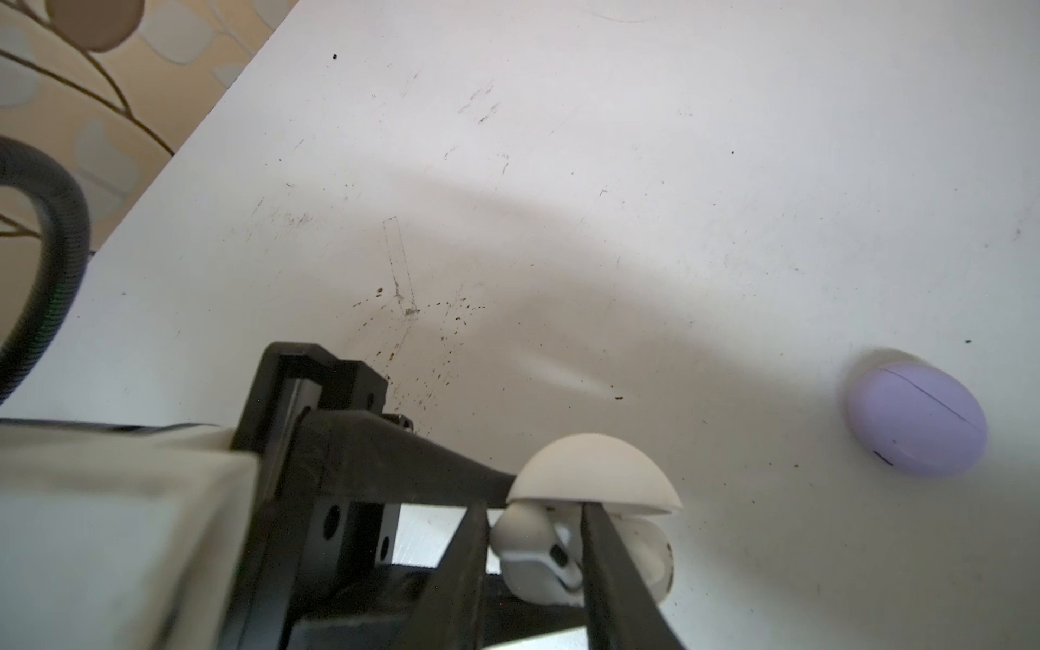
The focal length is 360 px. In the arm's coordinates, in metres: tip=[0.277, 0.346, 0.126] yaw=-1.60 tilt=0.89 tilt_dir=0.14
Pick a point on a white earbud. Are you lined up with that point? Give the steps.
White earbud: at (528, 535)
Spot straight below the gripper: (530, 525)
Error right in the picture ≈ 0.000 m
Error up in the picture ≈ -0.002 m
Picture right, in the arm's axes = (cos(yaw), sin(yaw)) = (cos(-1.60), sin(-1.60)) = (-0.029, -1.000)
Picture up, in the arm's axes = (-sin(yaw), cos(yaw)) = (1.000, -0.029)
Move = error right × picture right + error up × picture up = 0.000 × (-0.029, -1.000) + (-0.002) × (1.000, -0.029) = (-0.002, 0.000) m
New position = tip + move = (0.277, 0.346) + (-0.002, 0.000) = (0.275, 0.346) m
Length of the move = √((-0.002)² + 0.000²) = 0.002 m
Lined up (within 0.02 m)? 0.002 < 0.02, so yes
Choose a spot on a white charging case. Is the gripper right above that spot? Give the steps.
White charging case: at (591, 470)
Spot straight below the gripper: (530, 525)
Error right in the picture ≈ 0.017 m
Error up in the picture ≈ 0.012 m
Picture right, in the arm's axes = (cos(yaw), sin(yaw)) = (cos(-1.60), sin(-1.60)) = (-0.029, -1.000)
Picture up, in the arm's axes = (-sin(yaw), cos(yaw)) = (1.000, -0.029)
Move = error right × picture right + error up × picture up = 0.017 × (-0.029, -1.000) + 0.012 × (1.000, -0.029) = (0.012, -0.017) m
New position = tip + move = (0.277, 0.346) + (0.012, -0.017) = (0.289, 0.329) m
Length of the move = √(0.012² + (-0.017)²) = 0.021 m
Lined up (within 0.02 m)? 0.021 ≥ 0.02, so no
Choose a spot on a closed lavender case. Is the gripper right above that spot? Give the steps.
Closed lavender case: at (917, 421)
Spot straight below the gripper: (530, 525)
Error right in the picture ≈ 0.164 m
Error up in the picture ≈ 0.037 m
Picture right, in the arm's axes = (cos(yaw), sin(yaw)) = (cos(-1.60), sin(-1.60)) = (-0.029, -1.000)
Picture up, in the arm's axes = (-sin(yaw), cos(yaw)) = (1.000, -0.029)
Move = error right × picture right + error up × picture up = 0.164 × (-0.029, -1.000) + 0.037 × (1.000, -0.029) = (0.032, -0.165) m
New position = tip + move = (0.277, 0.346) + (0.032, -0.165) = (0.309, 0.181) m
Length of the move = √(0.032² + (-0.165)²) = 0.168 m
Lined up (within 0.02 m)? 0.168 ≥ 0.02, so no
